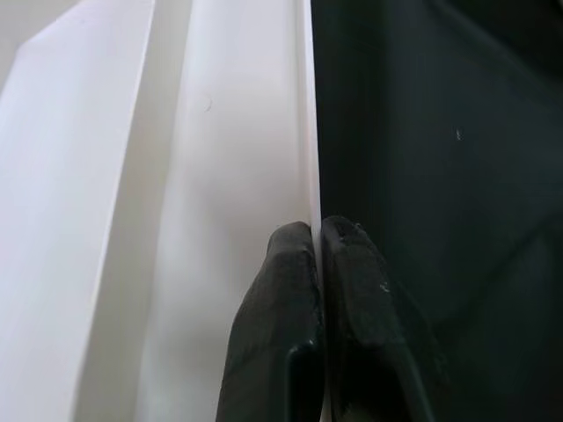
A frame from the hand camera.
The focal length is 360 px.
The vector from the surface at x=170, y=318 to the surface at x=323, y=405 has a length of three inches.
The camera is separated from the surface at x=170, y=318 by five inches.
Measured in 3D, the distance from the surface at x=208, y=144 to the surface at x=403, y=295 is five inches.
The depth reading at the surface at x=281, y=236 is three inches.
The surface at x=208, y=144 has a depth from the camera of six inches.
